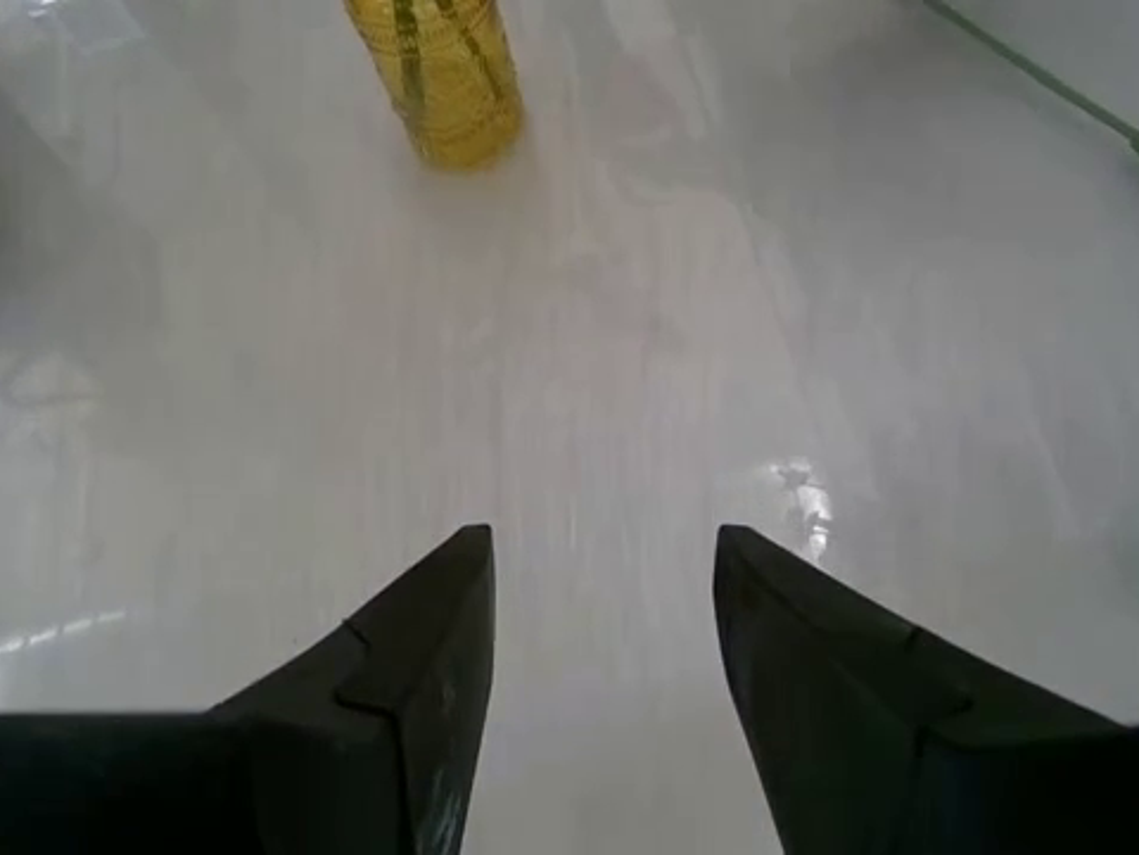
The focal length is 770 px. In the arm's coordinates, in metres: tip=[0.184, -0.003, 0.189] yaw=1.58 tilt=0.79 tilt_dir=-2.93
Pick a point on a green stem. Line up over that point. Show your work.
Green stem: at (1038, 72)
Spot straight below the gripper: (662, 685)
Gap right in the picture ≈ 0.181 m
Gap up in the picture ≈ 0.256 m
Picture right, in the arm's axes = (cos(yaw), sin(yaw)) = (cos(1.58), sin(1.58)) = (-0.009, 1.000)
Picture up, in the arm's axes = (-sin(yaw), cos(yaw)) = (-1.000, -0.009)
Move = gap right · picture right + gap up · picture up = 0.181 · (-0.009, 1.000) + 0.256 · (-1.000, -0.009) = (-0.258, 0.179) m
Target = tip + move = (0.184, -0.003) + (-0.258, 0.179) = (-0.074, 0.176) m
Length of the move = √((-0.258)² + 0.179²) = 0.314 m
Lined up already (within 0.02 m)? 0.314 ≥ 0.02, so no
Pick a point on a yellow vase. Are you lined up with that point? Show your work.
Yellow vase: at (437, 43)
Spot straight below the gripper: (662, 685)
Gap right in the picture ≈ -0.078 m
Gap up in the picture ≈ 0.261 m
Picture right, in the arm's axes = (cos(yaw), sin(yaw)) = (cos(1.58), sin(1.58)) = (-0.009, 1.000)
Picture up, in the arm's axes = (-sin(yaw), cos(yaw)) = (-1.000, -0.009)
Move = gap right · picture right + gap up · picture up = -0.078 · (-0.009, 1.000) + 0.261 · (-1.000, -0.009) = (-0.260, -0.080) m
Target = tip + move = (0.184, -0.003) + (-0.260, -0.080) = (-0.076, -0.083) m
Length of the move = √((-0.260)² + (-0.080)²) = 0.272 m
Lined up (within 0.02 m)? 0.272 ≥ 0.02, so no
